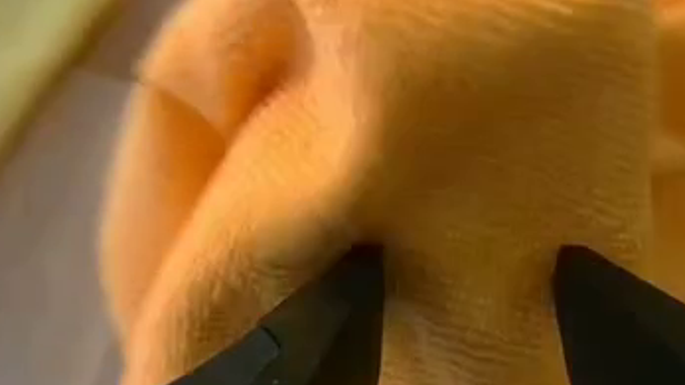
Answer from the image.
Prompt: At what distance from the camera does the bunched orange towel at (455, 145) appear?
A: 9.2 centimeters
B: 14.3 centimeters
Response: A: 9.2 centimeters

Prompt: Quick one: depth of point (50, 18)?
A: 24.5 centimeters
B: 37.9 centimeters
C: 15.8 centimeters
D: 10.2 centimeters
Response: C: 15.8 centimeters

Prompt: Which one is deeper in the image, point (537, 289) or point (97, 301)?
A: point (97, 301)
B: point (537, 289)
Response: A: point (97, 301)

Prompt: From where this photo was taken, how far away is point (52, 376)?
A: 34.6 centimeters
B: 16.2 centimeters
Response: B: 16.2 centimeters

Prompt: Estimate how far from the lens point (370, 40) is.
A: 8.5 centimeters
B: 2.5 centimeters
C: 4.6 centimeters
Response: A: 8.5 centimeters

